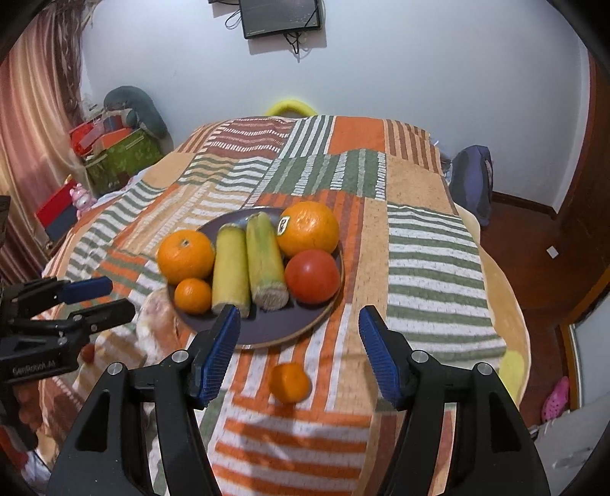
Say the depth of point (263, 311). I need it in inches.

8.7 inches.

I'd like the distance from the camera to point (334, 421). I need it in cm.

14.7 centimeters.

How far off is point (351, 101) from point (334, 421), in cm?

130.6 centimeters.

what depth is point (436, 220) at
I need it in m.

0.290 meters.

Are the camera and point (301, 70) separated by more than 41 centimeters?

Yes.

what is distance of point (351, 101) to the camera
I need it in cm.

103.5 centimeters.

